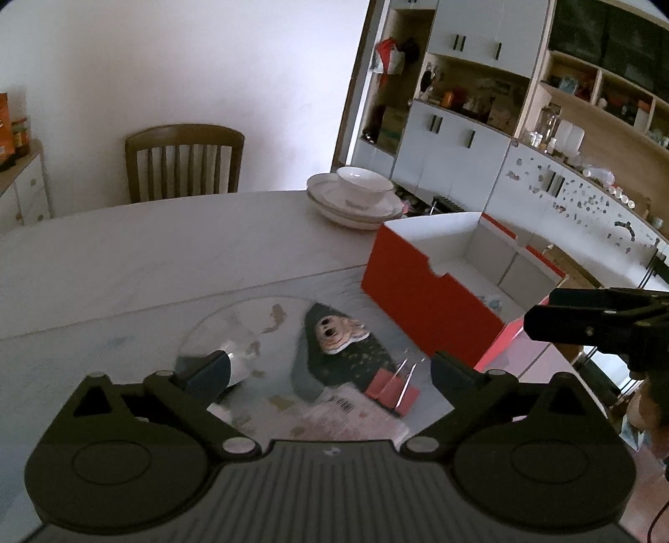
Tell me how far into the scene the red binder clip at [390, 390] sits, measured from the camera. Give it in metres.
About 0.310m.
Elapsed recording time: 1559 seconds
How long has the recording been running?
1559 seconds
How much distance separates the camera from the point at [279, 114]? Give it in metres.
Looks like 1.167m.
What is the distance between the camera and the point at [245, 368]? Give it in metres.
0.312m, roughly.
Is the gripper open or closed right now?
Open
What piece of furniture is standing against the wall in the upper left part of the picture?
A wooden chair
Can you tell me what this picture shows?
A black gripper reaches over a pale tabletop holding a red and white open box, a binder clip, a small patterned item and some stacked dishes, with a chair and white cabinets behind.
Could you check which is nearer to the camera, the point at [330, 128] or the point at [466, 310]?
The point at [466, 310] is nearer the lens.
